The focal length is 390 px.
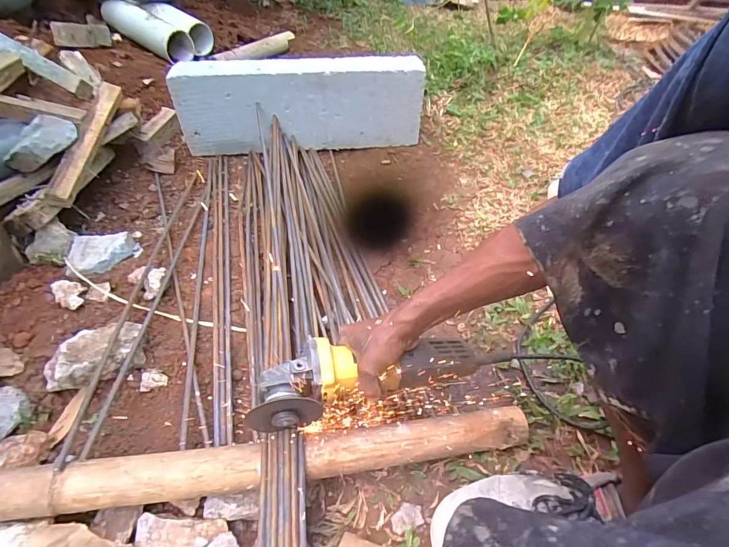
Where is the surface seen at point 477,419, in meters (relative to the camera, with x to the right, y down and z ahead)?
(0.141, 0.183, 0.491)

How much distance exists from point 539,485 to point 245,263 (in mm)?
564

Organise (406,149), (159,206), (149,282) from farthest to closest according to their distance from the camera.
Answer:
(406,149), (159,206), (149,282)

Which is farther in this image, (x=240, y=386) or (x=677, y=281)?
(x=240, y=386)

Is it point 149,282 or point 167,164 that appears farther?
point 167,164

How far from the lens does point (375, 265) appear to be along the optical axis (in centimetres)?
74.6

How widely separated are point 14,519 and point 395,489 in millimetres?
410

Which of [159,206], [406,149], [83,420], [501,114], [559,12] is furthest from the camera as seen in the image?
[559,12]

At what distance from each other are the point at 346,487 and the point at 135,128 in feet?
2.832

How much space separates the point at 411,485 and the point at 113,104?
94.3 cm

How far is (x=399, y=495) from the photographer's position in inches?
18.77

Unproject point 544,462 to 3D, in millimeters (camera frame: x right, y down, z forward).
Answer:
(225, 236, 490)

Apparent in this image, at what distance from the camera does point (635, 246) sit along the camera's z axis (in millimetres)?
214

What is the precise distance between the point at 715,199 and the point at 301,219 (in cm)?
66.8

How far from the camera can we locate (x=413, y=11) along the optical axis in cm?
183.8

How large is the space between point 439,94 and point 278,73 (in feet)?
1.798

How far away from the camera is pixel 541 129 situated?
106.4 centimetres

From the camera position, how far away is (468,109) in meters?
1.139

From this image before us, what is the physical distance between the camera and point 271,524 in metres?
0.396

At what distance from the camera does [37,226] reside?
69.8cm

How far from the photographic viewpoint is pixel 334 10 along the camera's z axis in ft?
6.074

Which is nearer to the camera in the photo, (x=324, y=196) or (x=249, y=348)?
(x=249, y=348)

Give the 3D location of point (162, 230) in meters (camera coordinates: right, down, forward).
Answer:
(-0.409, -0.087, 0.796)
